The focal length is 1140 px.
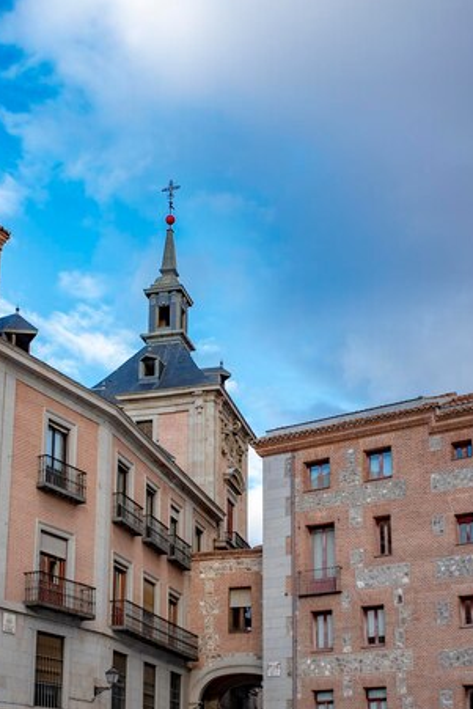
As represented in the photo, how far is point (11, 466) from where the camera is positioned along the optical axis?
32418 millimetres

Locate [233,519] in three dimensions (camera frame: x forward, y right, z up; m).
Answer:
(60.22, -0.17, -8.73)

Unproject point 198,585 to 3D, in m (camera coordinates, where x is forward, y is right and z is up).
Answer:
(44.52, -1.48, -9.03)

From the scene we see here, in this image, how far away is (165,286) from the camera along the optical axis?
225 feet

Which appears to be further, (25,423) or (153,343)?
(153,343)

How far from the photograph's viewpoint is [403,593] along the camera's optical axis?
120ft

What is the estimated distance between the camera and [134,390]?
6092cm

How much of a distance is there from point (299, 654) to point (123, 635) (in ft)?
19.4

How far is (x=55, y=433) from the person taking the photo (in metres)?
35.4

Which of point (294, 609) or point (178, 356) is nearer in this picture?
point (294, 609)

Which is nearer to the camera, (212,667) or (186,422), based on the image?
(212,667)

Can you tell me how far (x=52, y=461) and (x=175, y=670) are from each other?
477 inches

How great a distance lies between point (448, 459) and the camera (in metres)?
36.8

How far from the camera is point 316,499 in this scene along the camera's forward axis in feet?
129

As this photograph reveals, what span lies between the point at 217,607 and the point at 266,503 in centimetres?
577

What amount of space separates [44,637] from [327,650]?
32.3 feet

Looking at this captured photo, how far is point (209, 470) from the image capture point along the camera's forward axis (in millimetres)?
56702

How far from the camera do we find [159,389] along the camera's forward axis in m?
60.1

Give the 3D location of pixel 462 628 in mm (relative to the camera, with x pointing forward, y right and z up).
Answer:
(35000, 6946, -8395)

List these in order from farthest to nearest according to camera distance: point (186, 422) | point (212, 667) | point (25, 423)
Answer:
point (186, 422) > point (212, 667) > point (25, 423)

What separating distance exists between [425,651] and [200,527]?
15904 millimetres

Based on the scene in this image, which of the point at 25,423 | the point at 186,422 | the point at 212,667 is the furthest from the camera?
the point at 186,422

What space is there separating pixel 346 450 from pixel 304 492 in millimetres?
2176
